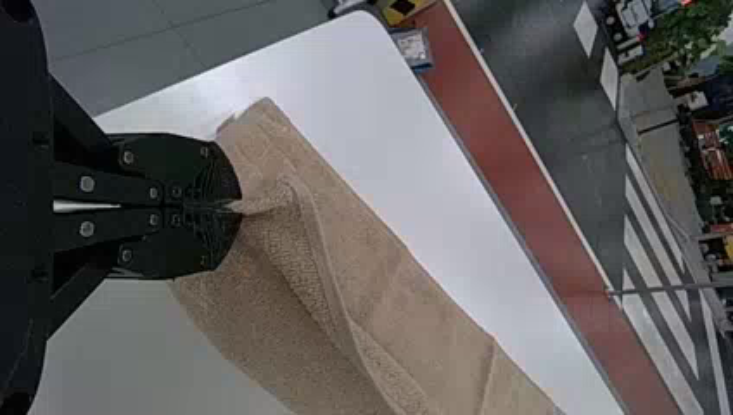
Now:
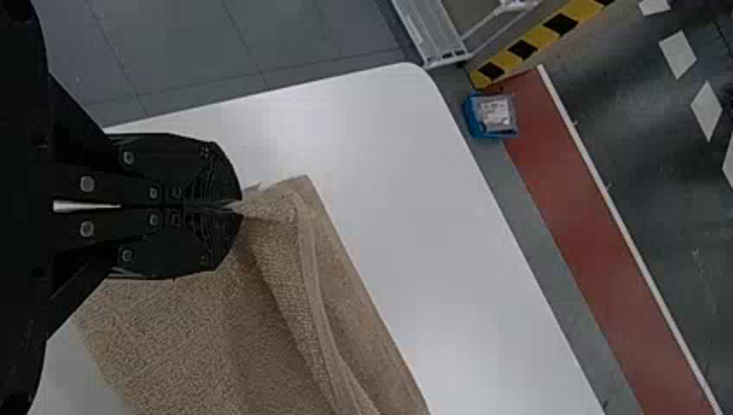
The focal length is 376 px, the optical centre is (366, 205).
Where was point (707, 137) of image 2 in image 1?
[588, 54]
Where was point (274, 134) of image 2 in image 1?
[275, 86]
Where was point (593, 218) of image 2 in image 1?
[505, 138]
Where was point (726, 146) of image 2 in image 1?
[602, 60]
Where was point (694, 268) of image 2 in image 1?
[584, 170]
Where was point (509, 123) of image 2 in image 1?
[425, 57]
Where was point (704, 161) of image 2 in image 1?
[586, 76]
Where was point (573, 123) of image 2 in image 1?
[479, 51]
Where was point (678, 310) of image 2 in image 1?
[575, 206]
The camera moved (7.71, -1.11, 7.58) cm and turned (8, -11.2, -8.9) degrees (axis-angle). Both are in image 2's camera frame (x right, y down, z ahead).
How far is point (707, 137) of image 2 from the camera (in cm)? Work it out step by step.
Same point in image 1: (588, 54)
Lens distortion: small
With the camera's turn undone = (588, 54) rotated by (-8, 11.2, 8.9) degrees = (709, 139)
Disparity in x = 709 - 707 = 2 px, too small to triangulate
Estimated depth ~ 492.4 cm
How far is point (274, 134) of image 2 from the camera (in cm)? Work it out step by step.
Same point in image 1: (275, 86)
Lens distortion: small
With the camera's turn undone = (275, 86) rotated by (-8, 11.2, 8.9) degrees = (366, 137)
Disparity in x = 366 - 274 = 92 px
Pixels from centre = 366 - 366 = 0 px
Depth = (focal length * move right - pixels from centre * move ahead) / disparity = (376 * 7.71 - 0 * 7.58) / 92 = (2898.96 - 0) / 92 = 2898.96 / 92 = 31.5 cm
